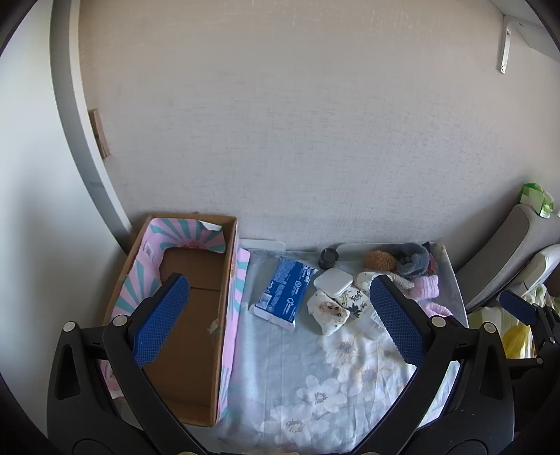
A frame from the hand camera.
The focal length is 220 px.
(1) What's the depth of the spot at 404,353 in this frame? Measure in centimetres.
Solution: About 6.7 cm.
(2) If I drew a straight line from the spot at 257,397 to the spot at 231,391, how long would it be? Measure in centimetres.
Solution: They're about 3.9 cm apart.
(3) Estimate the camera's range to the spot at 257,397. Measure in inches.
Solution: About 9.8 in from the camera.
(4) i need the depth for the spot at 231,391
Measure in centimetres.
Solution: About 25.0 cm from the camera.
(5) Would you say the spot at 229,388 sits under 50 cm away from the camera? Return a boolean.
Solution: true
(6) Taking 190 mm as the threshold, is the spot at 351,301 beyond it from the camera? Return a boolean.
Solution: true
